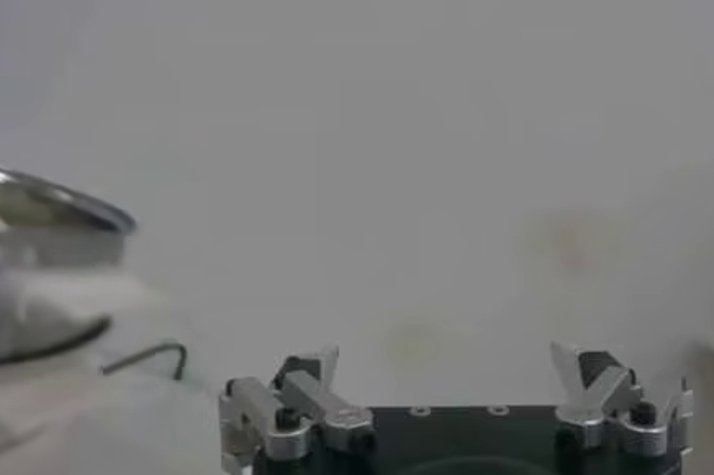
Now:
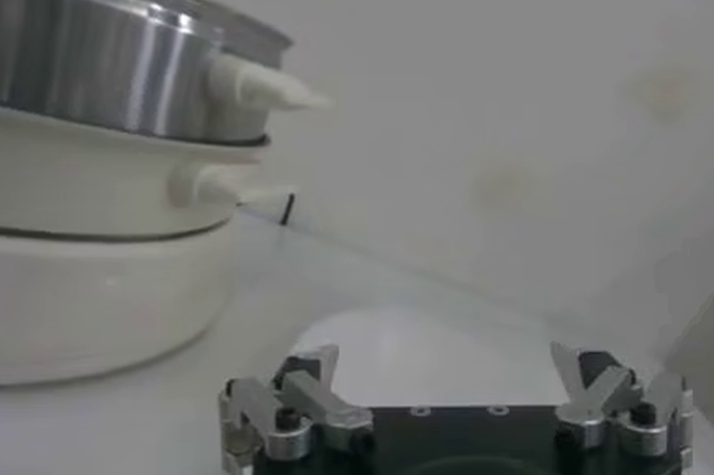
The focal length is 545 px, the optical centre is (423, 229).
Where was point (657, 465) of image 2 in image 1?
on the gripper
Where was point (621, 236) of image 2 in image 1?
[532, 382]
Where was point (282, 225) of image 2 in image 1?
[175, 379]
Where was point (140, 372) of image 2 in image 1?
out of view
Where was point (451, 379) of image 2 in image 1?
out of view
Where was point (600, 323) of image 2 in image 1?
out of view
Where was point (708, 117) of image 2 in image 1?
[608, 260]
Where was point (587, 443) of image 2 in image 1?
on the gripper
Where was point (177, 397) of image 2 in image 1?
out of view
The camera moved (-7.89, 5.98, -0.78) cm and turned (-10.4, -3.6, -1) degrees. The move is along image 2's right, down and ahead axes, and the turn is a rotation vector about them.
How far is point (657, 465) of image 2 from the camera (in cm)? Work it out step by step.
Match in image 1: it moves with the camera, so can't triangulate
Estimated depth ≈ 14.0 cm
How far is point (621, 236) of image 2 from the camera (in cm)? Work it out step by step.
Match in image 1: (532, 382)
Lens distortion: small
Without the rotation = (532, 382) rotated by (10.4, 3.6, 1) degrees = (562, 283)
Parallax in x = 562 - 621 = -59 px
Pixels from centre = 562 - 423 = 139 px
Depth = (focal length * move right - pixels from centre * move ahead) / parallax = (545 * (-7.89) - 139 * (-0.78)) / (-59) = (-4300.05 - (-108.42)) / (-59) = -4191.63 / (-59) = 71.0 cm
